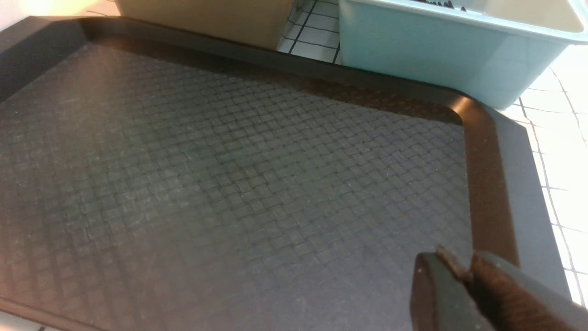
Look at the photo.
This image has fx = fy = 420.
[request] Where in the image can you see the bare tray?
[reply] (x=230, y=184)
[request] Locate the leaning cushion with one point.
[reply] I can't find the leaning cushion in this picture.
